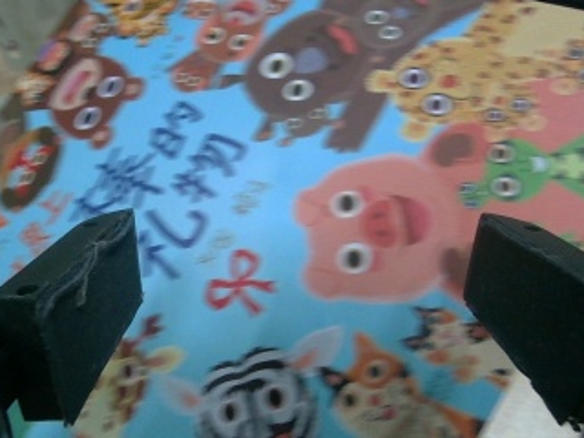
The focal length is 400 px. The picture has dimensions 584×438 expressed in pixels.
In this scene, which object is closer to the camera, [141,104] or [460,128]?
[460,128]

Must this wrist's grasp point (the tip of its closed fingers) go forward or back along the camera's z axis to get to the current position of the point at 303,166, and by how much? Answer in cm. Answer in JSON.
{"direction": "forward", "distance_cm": 3.5}

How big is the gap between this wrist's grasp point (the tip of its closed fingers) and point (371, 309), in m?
0.034

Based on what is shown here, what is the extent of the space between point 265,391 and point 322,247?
0.165ft

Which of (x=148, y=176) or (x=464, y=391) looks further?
(x=148, y=176)

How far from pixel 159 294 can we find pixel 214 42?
0.376 ft

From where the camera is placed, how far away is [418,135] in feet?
0.472

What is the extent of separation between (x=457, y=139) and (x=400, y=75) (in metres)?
0.034

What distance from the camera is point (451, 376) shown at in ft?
0.385

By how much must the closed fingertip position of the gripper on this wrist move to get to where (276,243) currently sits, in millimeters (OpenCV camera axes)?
(-8, 1, 27)

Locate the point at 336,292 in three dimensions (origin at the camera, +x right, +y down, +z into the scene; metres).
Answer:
(0.014, 0.024, 0.131)

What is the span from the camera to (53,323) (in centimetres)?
5.8

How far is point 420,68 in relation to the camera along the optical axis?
15.3cm

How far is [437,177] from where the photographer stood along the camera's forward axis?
0.451ft

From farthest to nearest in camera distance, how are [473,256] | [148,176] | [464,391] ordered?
[148,176] > [464,391] > [473,256]

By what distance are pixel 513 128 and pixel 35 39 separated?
0.371 metres

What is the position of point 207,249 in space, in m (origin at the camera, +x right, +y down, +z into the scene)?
(-0.032, 0.011, 0.145)

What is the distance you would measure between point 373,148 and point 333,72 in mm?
39

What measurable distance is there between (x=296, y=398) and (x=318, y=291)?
0.034 metres

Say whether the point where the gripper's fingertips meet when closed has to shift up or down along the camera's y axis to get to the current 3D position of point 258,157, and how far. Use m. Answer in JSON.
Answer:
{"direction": "up", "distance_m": 0.031}

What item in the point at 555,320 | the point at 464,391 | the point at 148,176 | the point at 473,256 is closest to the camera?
the point at 555,320

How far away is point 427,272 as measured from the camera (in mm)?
128

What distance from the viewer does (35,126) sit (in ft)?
0.621

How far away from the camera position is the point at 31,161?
0.601 feet

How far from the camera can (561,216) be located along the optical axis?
0.413 feet

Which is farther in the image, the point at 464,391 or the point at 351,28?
the point at 351,28

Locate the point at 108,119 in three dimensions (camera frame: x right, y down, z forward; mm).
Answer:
(-85, -46, 178)
